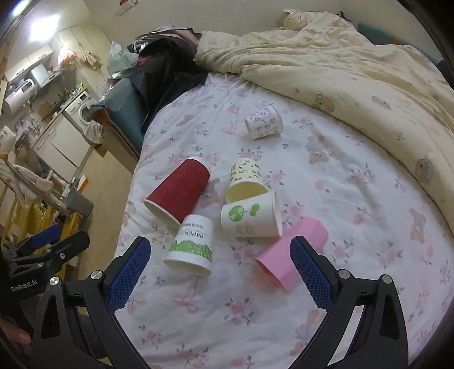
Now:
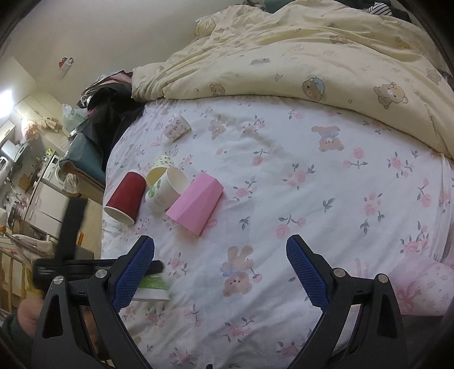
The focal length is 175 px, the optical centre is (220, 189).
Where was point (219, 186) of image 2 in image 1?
[324, 241]
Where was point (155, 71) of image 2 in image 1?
[230, 42]
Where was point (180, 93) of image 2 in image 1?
[269, 82]
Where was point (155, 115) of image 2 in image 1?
[226, 92]
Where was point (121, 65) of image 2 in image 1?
[189, 23]
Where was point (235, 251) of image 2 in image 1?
[316, 315]
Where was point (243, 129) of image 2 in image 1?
[351, 173]
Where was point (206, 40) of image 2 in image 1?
[294, 34]
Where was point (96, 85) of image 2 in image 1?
[155, 34]
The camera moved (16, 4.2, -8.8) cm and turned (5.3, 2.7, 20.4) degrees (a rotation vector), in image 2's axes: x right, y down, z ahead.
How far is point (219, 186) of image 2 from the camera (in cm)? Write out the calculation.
Same point in image 1: (324, 241)
Lens distortion: too large to triangulate
Estimated depth ≈ 29.9 cm
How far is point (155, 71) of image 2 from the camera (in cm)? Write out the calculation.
Same point in image 1: (230, 42)
Lens distortion: too large to triangulate
Estimated depth ≈ 89.8 cm
